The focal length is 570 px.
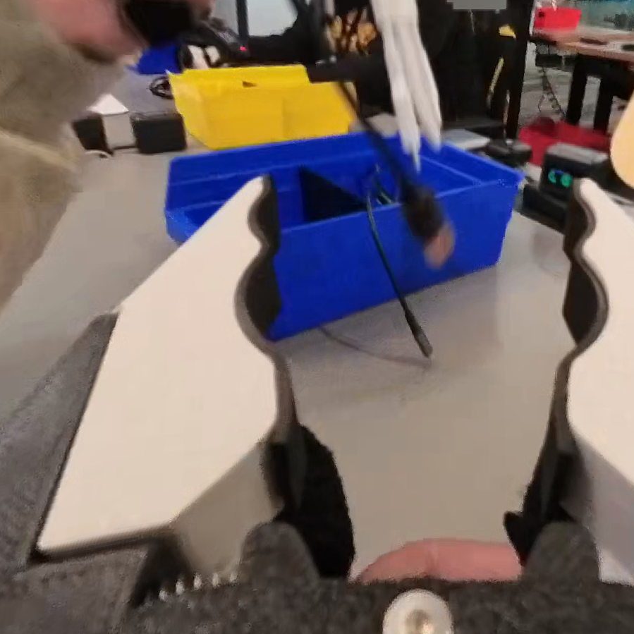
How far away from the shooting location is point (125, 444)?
0.08 meters

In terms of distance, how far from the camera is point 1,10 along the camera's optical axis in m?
0.26

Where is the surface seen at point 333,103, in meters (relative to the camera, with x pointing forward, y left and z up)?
(1.026, -0.041, 0.406)

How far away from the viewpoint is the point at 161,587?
2.73 inches

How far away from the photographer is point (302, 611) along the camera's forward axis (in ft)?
0.18

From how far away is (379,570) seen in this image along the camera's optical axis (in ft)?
0.99

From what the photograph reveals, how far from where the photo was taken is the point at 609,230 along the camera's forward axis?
9.8cm

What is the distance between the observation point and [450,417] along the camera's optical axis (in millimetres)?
398

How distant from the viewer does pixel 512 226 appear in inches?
25.92

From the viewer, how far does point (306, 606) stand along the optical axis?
5.6 centimetres
